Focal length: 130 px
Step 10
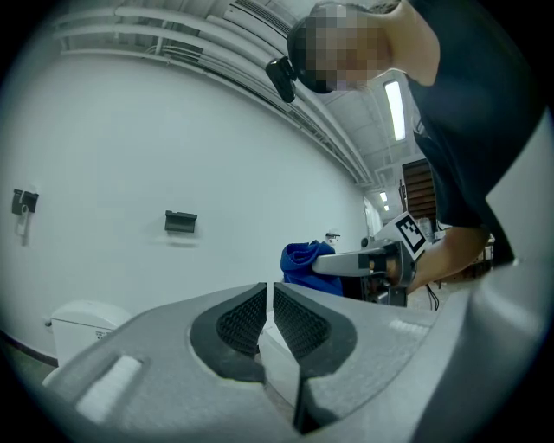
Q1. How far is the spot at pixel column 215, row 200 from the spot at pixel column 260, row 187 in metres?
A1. 0.41

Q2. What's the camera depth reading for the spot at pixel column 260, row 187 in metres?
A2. 1.09

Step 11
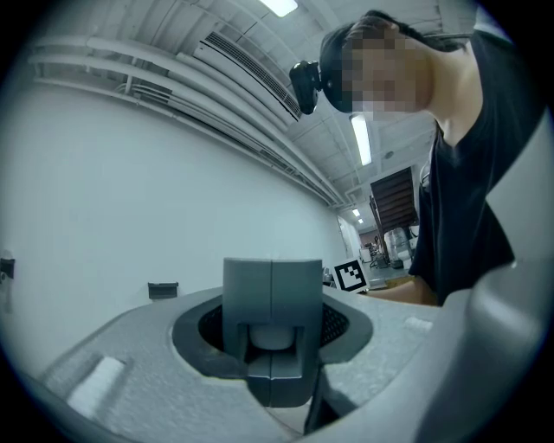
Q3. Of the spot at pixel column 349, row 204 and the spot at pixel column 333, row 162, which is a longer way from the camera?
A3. spot at pixel column 349, row 204

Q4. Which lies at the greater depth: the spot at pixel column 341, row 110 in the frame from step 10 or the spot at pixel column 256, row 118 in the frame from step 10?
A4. spot at pixel column 341, row 110 in the frame from step 10

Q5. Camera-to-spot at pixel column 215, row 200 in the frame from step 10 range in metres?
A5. 0.83

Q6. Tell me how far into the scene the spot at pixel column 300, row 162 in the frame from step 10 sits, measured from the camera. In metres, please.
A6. 1.55

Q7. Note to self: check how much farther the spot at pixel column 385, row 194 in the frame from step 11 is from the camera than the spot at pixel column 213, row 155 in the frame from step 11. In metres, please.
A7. 1.74

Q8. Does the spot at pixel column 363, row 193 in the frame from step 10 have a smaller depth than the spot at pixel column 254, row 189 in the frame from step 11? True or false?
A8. false

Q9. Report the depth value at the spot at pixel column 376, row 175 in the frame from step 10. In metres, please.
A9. 2.61

